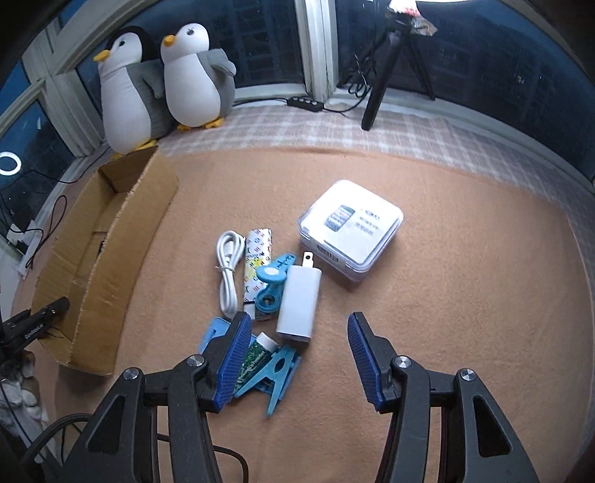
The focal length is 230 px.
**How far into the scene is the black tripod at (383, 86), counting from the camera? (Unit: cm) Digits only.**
23.1

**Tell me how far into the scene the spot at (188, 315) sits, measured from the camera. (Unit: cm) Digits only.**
18.1

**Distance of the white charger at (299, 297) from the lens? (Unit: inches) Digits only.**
5.7

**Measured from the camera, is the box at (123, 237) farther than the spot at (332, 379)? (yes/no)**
Yes

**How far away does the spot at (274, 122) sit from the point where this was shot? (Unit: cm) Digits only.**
31.6

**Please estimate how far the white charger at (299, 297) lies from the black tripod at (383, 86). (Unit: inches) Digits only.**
11.6

